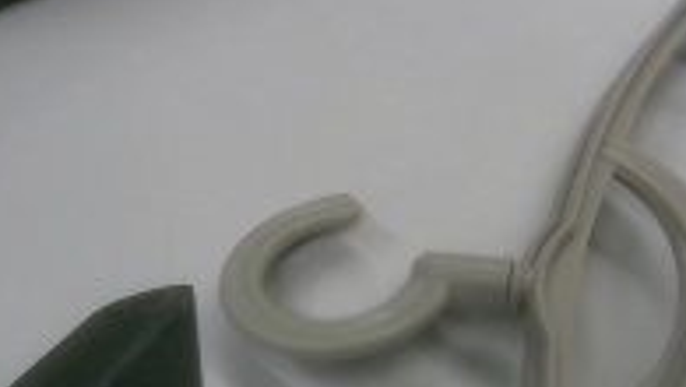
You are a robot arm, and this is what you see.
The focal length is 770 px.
Compute the depth of the spot at pixel <441, 65> in camera coordinates.
1) 51.9 cm
2) 30.3 cm
2)
I'm wondering how far the spot at pixel <205, 276> is from the spot at pixel <441, 65>.
1) 7.1 cm
2) 12.9 cm
2)
Relative to the camera, is the spot at pixel <311, 258> farther off than the spot at pixel <188, 51>?
1) No
2) Yes
1)
